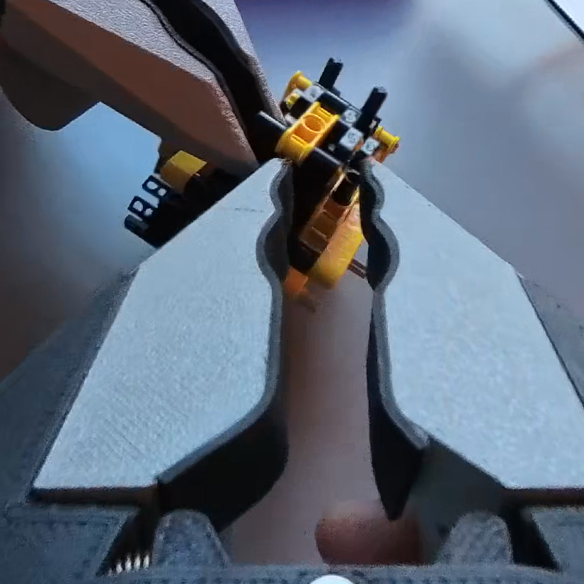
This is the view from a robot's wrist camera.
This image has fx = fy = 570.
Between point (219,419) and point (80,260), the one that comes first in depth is point (219,419).
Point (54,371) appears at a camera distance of 3.2 inches.
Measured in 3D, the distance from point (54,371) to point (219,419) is 1.0 inches.
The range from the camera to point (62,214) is 7.9 inches.
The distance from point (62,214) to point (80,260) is 0.8 inches.
